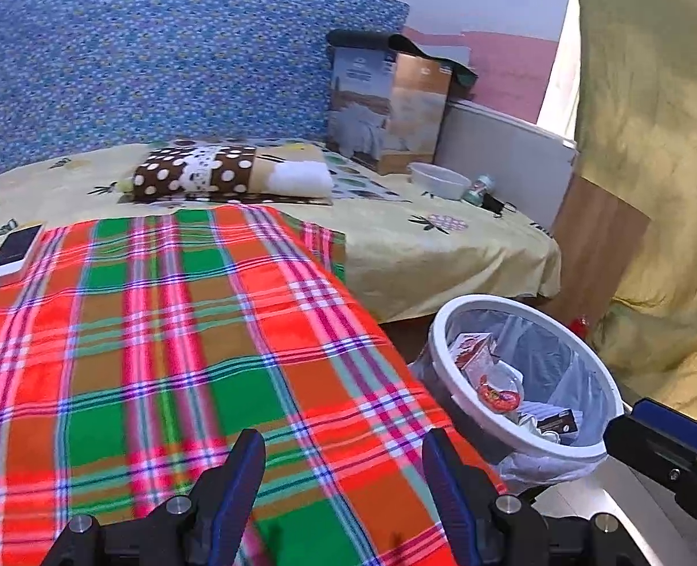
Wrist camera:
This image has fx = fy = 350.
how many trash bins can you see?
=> just one
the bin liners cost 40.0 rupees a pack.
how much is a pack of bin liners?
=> 40.0 rupees
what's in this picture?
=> a room with a bright plaid cloth in front, a lined trash bin beside it and a bed with a pale patterned sheet behind.
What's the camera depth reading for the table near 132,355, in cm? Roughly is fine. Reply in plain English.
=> The range from the camera to the table near 132,355 is 23 centimetres.
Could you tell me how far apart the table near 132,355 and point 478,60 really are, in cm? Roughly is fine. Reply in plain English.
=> The table near 132,355 and point 478,60 sit about 162 centimetres from each other.
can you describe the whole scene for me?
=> a surface covered in a red, green and brown plaid cloth fills the front, with black gripper fingers along the bottom edge. to the right is a white-rimmed bin with a plastic liner and some rubbish in it. behind that there's a bed with a pale patterned sheet, a polka dot item and a big cardboard box, against a blue patterned backdrop.
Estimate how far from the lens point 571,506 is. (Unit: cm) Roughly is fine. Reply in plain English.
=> From where the picture was taken, point 571,506 is about 67 centimetres away.
